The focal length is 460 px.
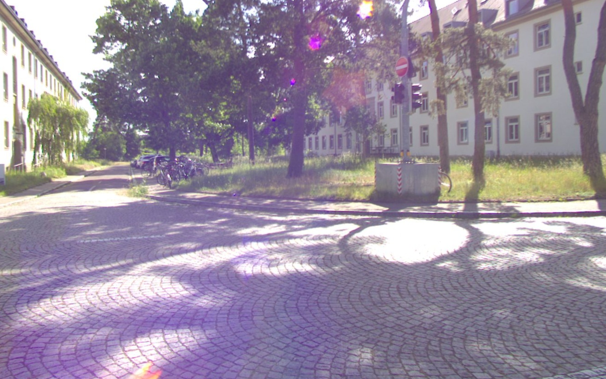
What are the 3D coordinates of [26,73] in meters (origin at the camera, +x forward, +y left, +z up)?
(37.76, 24.67, 10.01)

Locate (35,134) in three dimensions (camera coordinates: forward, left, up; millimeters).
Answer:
(36598, 22868, 4457)

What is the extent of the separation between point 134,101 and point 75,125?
855 centimetres

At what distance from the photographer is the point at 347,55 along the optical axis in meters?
18.8

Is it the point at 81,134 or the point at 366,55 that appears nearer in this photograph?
the point at 366,55

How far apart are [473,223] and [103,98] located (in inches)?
1002

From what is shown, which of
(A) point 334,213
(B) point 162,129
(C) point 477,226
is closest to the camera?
(C) point 477,226

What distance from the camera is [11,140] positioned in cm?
3279

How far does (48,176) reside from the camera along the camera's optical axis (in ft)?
103

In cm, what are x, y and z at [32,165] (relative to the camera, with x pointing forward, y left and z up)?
(3776, 2368, 196)

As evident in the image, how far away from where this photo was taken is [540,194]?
45.9ft

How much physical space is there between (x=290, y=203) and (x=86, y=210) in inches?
234

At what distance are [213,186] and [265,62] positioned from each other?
17.8 ft

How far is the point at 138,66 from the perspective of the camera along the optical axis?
27.4m

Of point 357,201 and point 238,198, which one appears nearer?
point 357,201

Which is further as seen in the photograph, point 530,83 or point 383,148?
point 383,148

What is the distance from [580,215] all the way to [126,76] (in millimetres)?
24913

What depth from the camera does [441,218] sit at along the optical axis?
11519 millimetres

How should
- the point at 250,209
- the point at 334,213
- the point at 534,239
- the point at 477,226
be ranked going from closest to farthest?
the point at 534,239
the point at 477,226
the point at 334,213
the point at 250,209

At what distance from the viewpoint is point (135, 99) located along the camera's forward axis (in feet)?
96.8

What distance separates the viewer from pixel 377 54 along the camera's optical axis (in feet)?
69.6

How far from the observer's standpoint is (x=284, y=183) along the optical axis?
18458 millimetres

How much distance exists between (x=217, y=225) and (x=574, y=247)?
6175 mm
